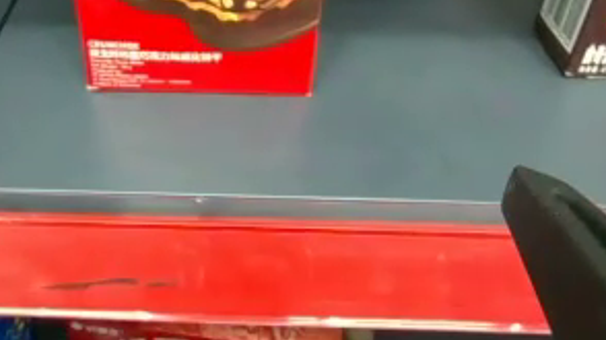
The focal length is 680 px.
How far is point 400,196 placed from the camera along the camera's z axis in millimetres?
262

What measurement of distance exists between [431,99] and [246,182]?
0.328 ft

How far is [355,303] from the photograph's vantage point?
0.257m

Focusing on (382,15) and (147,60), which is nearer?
(147,60)

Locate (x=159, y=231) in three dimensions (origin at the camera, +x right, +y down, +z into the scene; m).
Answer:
(-0.052, 0.023, 0.240)

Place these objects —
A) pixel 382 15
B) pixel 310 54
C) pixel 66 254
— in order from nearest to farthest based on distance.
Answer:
pixel 66 254, pixel 310 54, pixel 382 15

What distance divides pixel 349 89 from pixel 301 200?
8.0 cm

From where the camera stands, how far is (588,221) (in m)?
0.113

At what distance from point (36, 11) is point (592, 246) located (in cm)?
31.3

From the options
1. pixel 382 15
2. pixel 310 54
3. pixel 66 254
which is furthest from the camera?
pixel 382 15

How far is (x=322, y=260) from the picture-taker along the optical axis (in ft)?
0.819

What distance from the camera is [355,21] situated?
360 millimetres

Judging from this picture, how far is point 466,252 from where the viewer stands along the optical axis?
0.832ft

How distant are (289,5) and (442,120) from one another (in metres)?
0.082

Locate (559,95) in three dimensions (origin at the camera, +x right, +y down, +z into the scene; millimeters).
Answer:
(112, -32, 321)

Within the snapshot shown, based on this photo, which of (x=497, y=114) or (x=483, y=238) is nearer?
(x=483, y=238)

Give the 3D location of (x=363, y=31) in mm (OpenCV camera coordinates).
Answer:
(29, -70, 353)

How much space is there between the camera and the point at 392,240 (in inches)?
9.83

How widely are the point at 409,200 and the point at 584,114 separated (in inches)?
4.03

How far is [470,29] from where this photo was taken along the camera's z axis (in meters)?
0.361

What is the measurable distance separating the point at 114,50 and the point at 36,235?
3.55 inches

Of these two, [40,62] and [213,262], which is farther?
[40,62]

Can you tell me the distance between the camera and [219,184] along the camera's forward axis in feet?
0.848
